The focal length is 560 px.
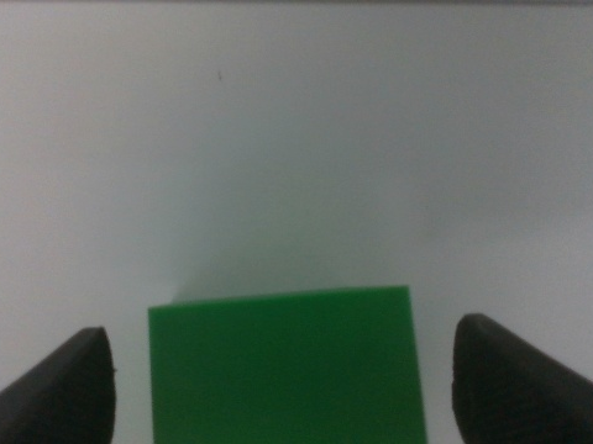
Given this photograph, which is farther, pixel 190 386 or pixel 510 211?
pixel 510 211

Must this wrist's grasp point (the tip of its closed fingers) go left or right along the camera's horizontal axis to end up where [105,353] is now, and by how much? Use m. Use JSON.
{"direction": "left", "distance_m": 0.038}

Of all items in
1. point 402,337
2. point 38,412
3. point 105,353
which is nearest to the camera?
point 38,412

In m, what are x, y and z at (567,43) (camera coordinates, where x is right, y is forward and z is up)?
(0.087, 0.184, 0.057)

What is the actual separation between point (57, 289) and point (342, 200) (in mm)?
90

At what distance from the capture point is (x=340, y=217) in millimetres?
175

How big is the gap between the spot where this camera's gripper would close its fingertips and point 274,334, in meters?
0.007

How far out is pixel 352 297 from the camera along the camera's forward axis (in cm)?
13.1

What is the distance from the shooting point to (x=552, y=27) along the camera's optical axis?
18.4 centimetres

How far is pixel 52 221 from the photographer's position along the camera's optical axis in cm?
16.5

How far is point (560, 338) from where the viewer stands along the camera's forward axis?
0.176m

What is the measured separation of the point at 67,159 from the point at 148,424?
0.271 feet

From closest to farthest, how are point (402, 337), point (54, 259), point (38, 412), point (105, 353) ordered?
point (38, 412), point (105, 353), point (402, 337), point (54, 259)

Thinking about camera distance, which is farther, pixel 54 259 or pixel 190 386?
pixel 54 259

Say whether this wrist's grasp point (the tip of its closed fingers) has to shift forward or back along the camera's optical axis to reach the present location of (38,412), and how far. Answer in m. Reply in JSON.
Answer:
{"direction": "back", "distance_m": 0.036}

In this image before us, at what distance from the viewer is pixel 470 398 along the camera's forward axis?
0.368 feet

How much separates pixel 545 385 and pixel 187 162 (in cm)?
12.0

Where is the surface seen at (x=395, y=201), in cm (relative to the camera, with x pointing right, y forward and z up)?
(3.1, 17.8, 0.6)

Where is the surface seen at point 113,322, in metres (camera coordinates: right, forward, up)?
(-0.054, 0.162, -0.030)

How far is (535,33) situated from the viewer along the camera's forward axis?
183mm

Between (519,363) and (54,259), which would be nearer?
(519,363)

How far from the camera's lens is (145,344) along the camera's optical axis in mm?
162

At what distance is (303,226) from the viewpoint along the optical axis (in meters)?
0.174

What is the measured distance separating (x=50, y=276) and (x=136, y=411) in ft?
0.153

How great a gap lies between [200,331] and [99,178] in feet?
0.238

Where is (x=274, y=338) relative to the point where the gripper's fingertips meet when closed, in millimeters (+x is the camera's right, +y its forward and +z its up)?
(-4, 3, 4)

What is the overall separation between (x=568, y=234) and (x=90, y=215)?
0.149m
